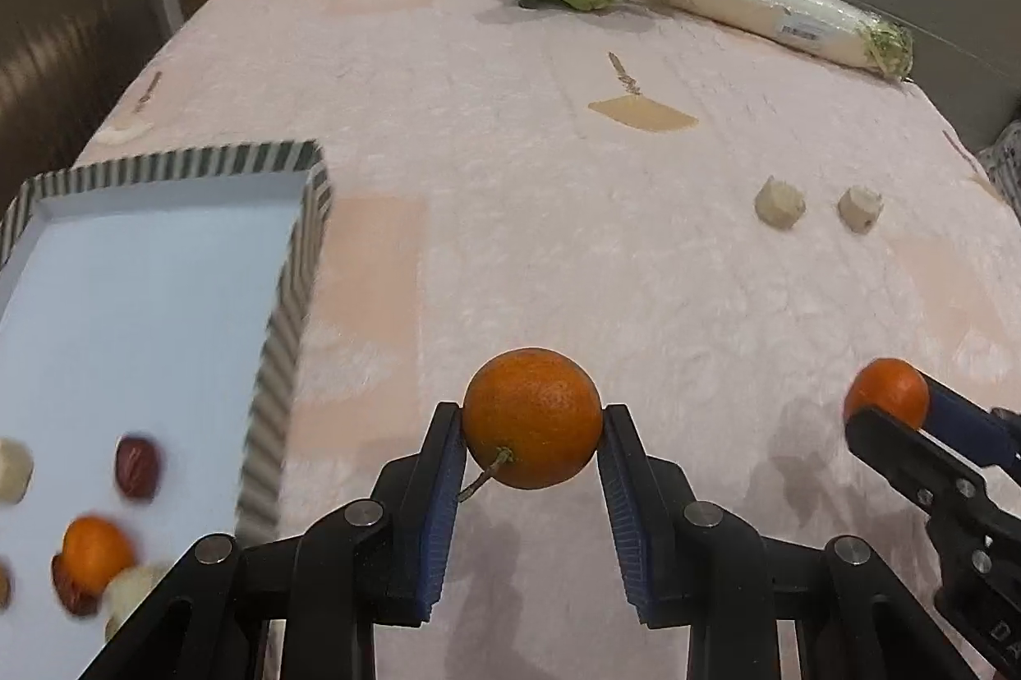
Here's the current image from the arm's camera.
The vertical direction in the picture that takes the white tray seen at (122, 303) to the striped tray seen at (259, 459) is down.
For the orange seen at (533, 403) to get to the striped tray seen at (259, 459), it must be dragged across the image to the left.
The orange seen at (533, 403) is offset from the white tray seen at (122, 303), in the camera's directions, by 8.2 in right, 0.8 in down and 3.6 in back.
